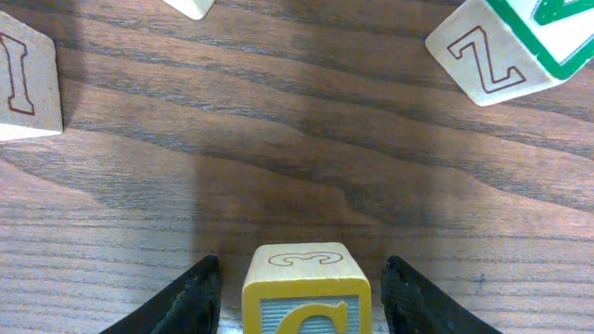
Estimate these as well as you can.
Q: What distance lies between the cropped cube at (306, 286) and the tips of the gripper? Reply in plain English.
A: The separation between the fingertips and the cropped cube at (306, 286) measures 0.029 m.
